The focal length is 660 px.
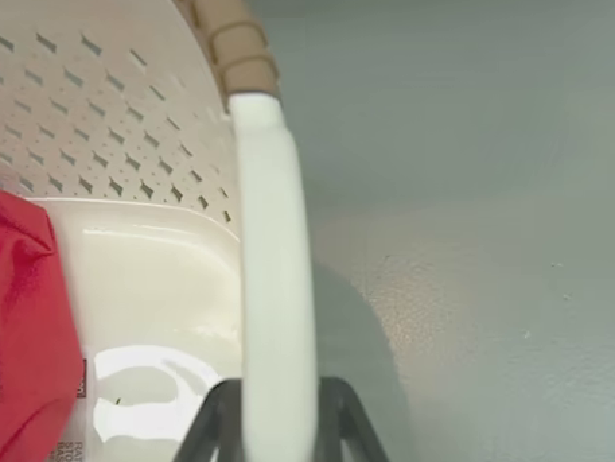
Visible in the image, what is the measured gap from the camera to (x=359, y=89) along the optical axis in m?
0.311

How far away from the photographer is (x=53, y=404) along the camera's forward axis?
0.728 ft

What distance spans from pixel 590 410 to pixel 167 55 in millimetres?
194

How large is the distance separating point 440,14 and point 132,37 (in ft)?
0.579

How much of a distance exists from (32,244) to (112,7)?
101 millimetres

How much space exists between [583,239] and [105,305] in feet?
0.619

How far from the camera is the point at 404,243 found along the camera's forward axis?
0.931ft

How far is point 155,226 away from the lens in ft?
0.804

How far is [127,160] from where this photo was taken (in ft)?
0.732

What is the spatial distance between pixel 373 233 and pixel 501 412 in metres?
0.091

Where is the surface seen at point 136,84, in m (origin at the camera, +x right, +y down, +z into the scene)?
(-0.046, -0.039, 0.192)

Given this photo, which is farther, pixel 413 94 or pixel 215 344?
pixel 413 94

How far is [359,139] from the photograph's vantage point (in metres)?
0.302

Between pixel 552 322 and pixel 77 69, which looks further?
pixel 552 322

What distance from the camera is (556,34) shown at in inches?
11.86

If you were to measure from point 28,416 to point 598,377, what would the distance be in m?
0.211

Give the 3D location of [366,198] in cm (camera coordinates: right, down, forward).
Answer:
(2.5, -1.3, 29.2)

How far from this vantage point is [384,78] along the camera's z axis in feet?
1.019

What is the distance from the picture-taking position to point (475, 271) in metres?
0.274

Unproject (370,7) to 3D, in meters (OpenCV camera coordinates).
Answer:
(0.028, -0.097, 0.324)

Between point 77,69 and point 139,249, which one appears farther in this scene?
point 139,249
